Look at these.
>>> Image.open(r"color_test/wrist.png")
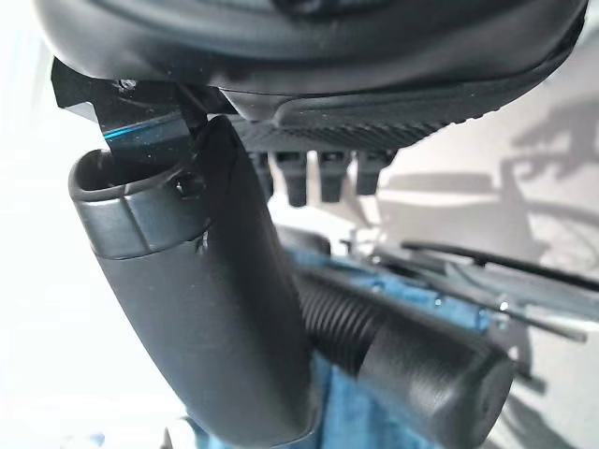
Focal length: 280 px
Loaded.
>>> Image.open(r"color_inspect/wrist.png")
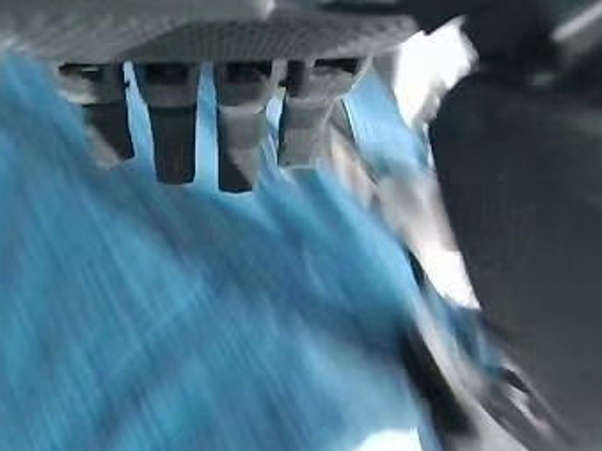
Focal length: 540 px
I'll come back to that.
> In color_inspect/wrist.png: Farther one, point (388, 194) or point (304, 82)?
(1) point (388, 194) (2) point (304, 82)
1
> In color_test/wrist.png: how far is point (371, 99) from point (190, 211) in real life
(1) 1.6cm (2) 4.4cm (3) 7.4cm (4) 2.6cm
2
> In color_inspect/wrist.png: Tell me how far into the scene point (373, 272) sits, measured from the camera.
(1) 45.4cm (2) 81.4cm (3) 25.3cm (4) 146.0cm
3
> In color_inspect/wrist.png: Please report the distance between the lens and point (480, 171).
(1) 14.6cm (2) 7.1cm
2
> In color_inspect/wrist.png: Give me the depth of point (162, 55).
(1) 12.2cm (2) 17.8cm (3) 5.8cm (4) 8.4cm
4
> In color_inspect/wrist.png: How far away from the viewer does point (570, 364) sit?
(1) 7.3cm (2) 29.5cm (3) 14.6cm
1
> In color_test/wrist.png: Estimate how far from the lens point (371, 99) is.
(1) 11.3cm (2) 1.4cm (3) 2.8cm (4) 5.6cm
4
